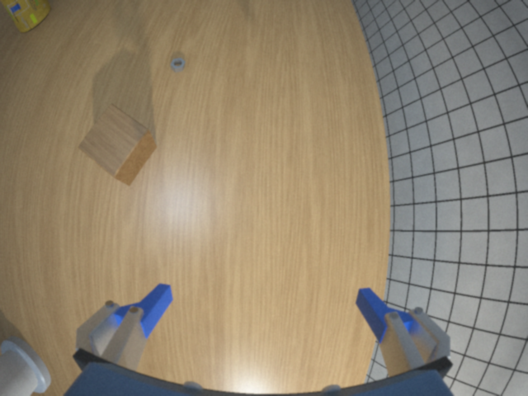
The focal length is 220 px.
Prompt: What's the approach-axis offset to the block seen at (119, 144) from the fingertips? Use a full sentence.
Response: The remaining forward travel before the fingers are even with the block seen at (119, 144) is 5.4cm.

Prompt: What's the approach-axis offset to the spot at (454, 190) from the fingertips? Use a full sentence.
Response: The remaining forward travel before the fingers are even with the spot at (454, 190) is 20.4cm.

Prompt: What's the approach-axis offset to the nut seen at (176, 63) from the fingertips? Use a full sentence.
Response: The remaining forward travel before the fingers are even with the nut seen at (176, 63) is 13.6cm.

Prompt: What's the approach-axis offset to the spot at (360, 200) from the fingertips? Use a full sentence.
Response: The remaining forward travel before the fingers are even with the spot at (360, 200) is 18.0cm.

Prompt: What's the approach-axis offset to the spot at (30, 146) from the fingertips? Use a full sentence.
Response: The remaining forward travel before the fingers are even with the spot at (30, 146) is 5.4cm.

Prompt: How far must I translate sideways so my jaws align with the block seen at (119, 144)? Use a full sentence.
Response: With respect to the gripper tips, the lateral displacement of the block seen at (119, 144) is 12.0cm left.

